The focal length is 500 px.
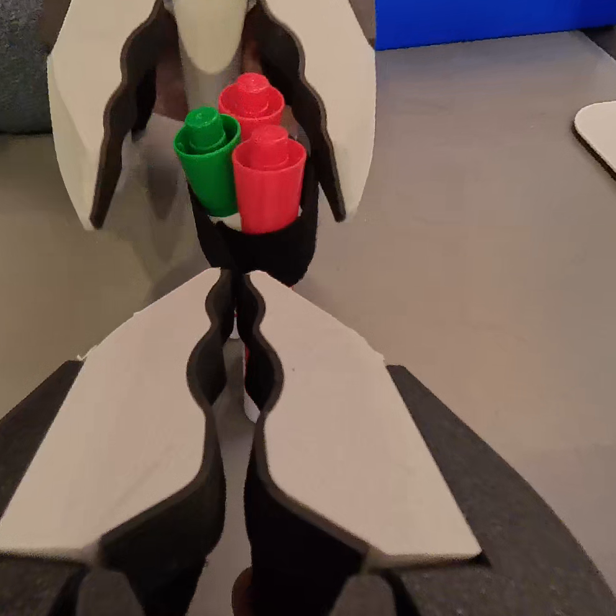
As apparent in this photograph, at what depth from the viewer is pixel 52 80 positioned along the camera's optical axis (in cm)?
14.5

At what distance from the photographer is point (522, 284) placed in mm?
263

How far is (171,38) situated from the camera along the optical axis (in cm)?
19.7

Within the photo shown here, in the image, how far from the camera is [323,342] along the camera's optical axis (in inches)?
3.98

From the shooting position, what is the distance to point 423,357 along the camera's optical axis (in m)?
0.23

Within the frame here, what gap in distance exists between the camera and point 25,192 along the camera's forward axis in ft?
0.93

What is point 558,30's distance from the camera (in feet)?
1.41

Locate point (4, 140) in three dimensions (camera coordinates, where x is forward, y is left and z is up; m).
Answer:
(0.314, 0.206, 0.113)

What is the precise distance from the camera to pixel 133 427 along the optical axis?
76 mm

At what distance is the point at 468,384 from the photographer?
0.738 feet

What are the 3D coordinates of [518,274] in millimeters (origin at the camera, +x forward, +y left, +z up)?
(267, -101, 16)

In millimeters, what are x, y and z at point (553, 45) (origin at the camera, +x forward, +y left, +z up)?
(417, -180, 198)
